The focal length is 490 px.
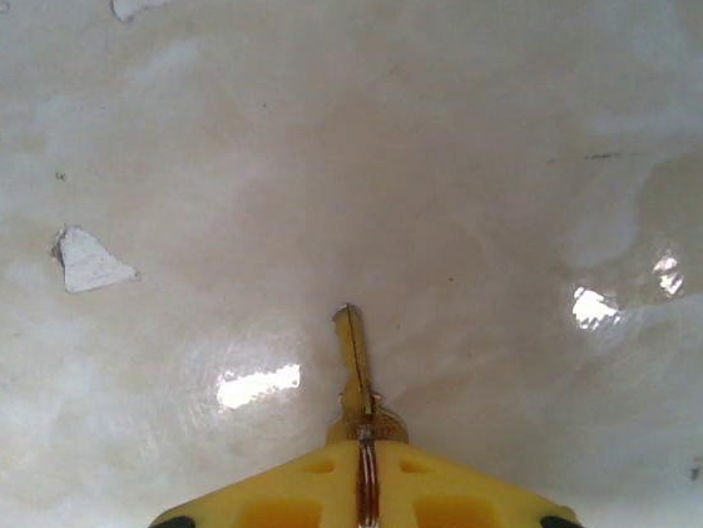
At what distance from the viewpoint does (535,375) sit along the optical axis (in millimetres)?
85

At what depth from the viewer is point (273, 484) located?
0.072 meters

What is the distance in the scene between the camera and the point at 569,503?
9.1 cm

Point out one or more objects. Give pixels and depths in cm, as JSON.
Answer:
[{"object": "key", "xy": [351, 355], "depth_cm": 9.0}]

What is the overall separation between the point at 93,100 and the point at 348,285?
2.13 inches

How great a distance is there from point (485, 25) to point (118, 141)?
0.064 metres

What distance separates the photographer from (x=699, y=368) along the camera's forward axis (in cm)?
8.0

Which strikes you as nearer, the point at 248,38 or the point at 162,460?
the point at 248,38

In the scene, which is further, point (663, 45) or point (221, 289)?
point (221, 289)

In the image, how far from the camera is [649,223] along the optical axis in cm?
7.5

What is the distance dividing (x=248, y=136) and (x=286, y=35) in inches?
0.66

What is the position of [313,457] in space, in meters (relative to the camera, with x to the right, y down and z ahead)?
(-0.006, 0.032, 0.081)

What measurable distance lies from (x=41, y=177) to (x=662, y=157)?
0.105 meters

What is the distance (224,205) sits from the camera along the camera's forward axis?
0.285ft

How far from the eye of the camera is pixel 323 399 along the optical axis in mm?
94

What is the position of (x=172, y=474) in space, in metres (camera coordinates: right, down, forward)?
(-0.039, 0.045, 0.105)

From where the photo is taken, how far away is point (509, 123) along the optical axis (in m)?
0.075
